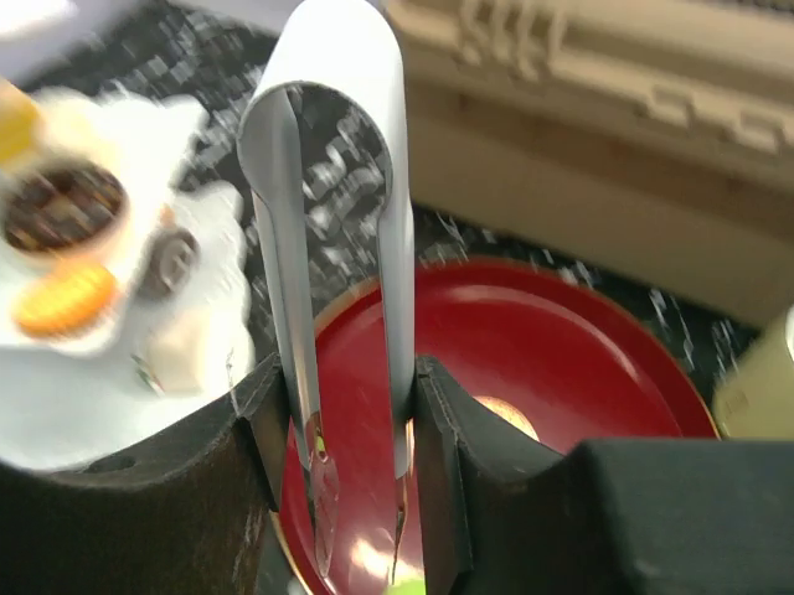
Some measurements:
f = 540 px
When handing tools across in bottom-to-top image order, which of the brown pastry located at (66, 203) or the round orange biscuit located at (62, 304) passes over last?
the brown pastry
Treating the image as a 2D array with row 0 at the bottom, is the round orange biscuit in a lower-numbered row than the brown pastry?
yes
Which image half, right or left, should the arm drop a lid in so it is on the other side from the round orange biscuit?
right
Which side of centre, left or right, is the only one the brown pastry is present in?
left
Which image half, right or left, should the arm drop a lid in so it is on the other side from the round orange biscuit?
right
